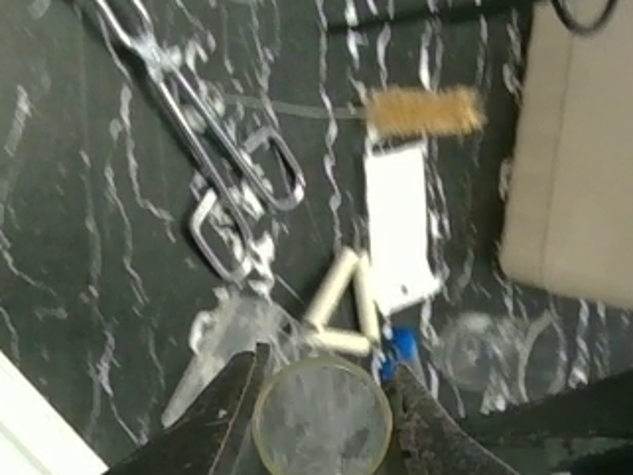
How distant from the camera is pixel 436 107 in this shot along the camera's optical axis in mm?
522

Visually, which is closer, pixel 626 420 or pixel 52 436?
pixel 626 420

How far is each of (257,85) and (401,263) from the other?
157 mm

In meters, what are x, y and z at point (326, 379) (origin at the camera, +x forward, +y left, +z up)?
(0.131, -0.002, -0.022)

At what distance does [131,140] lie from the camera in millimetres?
390

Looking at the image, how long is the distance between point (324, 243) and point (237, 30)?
0.13m

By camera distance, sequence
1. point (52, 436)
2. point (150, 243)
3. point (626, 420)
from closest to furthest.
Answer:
point (626, 420) → point (52, 436) → point (150, 243)

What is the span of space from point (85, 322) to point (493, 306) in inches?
13.49

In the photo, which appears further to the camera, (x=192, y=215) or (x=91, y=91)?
(x=192, y=215)

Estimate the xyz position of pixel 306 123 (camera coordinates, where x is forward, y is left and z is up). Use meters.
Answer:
(0.470, 0.005, 0.062)

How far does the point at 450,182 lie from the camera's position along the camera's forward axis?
575mm

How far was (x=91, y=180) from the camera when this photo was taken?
1.238 ft

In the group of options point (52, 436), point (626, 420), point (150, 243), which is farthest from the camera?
point (150, 243)

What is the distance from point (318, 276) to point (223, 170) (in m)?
0.09

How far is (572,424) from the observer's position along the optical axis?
0.22 metres

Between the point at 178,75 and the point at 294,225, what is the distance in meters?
0.12

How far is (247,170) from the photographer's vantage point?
0.44 meters

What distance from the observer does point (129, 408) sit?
0.40 m

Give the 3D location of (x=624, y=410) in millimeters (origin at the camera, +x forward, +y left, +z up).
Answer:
(217, -80, -45)

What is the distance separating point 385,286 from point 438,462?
1.425 feet

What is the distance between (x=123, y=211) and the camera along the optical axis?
0.39 metres

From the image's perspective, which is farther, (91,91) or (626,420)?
(91,91)

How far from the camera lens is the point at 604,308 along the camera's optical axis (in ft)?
2.54
